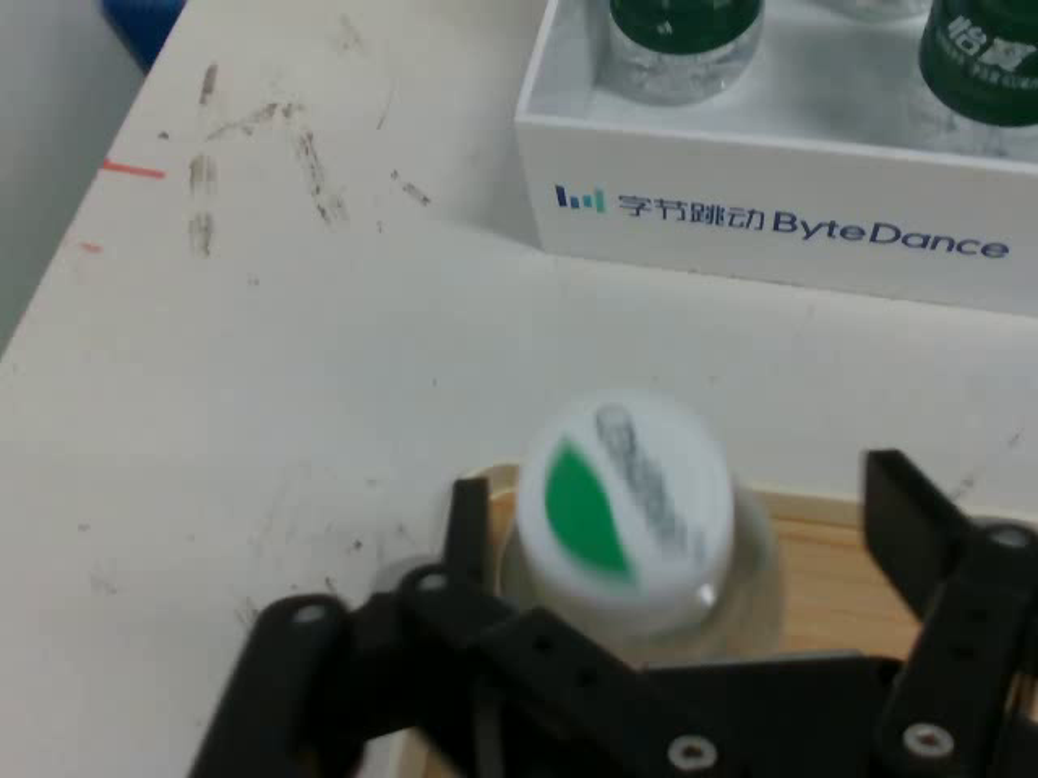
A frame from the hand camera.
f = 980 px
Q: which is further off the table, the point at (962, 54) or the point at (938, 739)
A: The point at (938, 739)
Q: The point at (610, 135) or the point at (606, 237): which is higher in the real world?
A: The point at (610, 135)
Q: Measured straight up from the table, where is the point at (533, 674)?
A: 217 millimeters
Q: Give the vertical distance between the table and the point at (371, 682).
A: 192 millimeters
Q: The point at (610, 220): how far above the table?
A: 28 millimeters
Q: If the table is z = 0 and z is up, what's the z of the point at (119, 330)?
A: 0 millimeters
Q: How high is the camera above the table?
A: 329 millimeters
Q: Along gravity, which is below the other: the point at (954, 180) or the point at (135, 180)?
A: The point at (135, 180)
